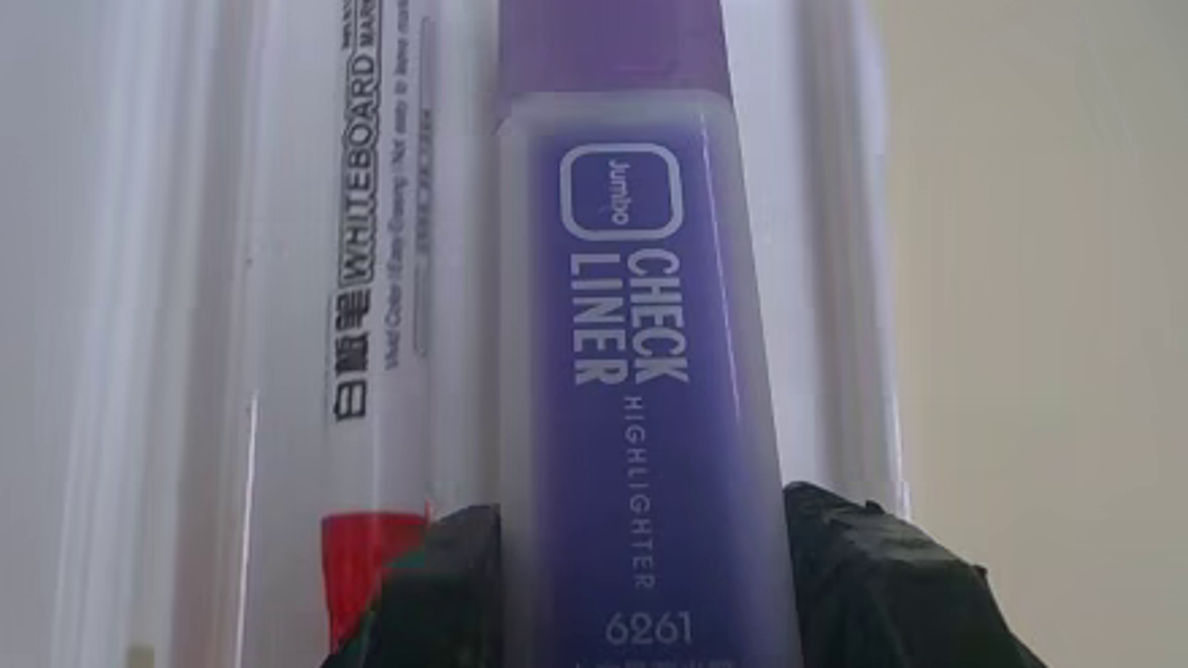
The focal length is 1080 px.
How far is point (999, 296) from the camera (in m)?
0.14
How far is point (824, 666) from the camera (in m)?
0.08
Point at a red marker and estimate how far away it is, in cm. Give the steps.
Position in the image: (377, 315)
Edges: (335, 242), (427, 244)
Size in the image = √((427 - 335)² + (244 - 242)²) = 92 px
Actual size ≈ 1.2 cm
Distance from the camera = focal length · actual size / size in the image = 1080 · 1.2 / 92 = 14.1 cm
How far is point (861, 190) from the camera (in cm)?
13.9
